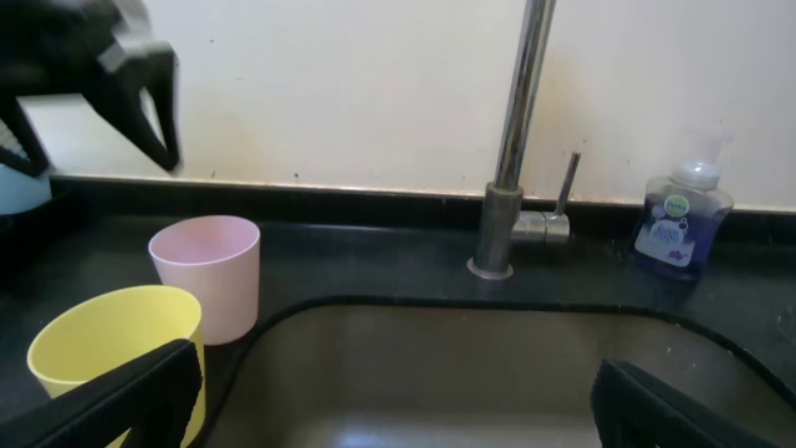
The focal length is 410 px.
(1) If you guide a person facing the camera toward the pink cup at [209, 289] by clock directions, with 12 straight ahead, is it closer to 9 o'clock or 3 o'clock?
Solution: 3 o'clock.
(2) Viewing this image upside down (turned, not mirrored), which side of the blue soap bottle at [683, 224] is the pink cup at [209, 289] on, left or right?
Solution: Right.
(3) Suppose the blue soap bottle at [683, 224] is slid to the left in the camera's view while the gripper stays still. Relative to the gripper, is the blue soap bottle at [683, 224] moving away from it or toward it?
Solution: Toward it.
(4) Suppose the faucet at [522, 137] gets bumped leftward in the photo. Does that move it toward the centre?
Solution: Yes.
